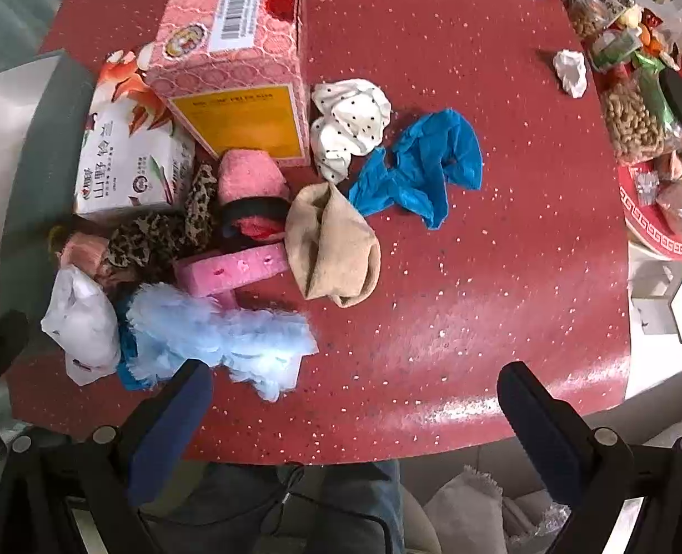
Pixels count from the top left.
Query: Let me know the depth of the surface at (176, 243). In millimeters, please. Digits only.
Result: 222
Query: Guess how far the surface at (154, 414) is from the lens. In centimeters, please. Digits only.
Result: 7
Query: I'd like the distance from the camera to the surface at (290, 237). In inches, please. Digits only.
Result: 8
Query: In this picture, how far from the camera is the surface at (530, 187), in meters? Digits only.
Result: 0.27
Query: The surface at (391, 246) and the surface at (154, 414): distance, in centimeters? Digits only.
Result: 22
